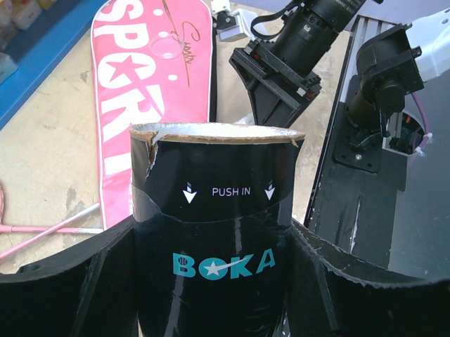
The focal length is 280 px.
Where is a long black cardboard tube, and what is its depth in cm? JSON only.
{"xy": [213, 182], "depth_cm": 7.9}
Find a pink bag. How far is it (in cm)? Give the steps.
Pixel: (153, 62)
Edges: (96, 115), (214, 109)
Apparent size = √((214 − 96)² + (115 − 109)²) = 118 px
Real size ≈ 18.9 cm
Depth = focal length × real size ÷ apparent size = 280 × 18.9 ÷ 118 = 44.8 cm
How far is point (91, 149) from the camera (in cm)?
43.2
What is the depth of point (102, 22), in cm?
53.5
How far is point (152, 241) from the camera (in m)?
0.09
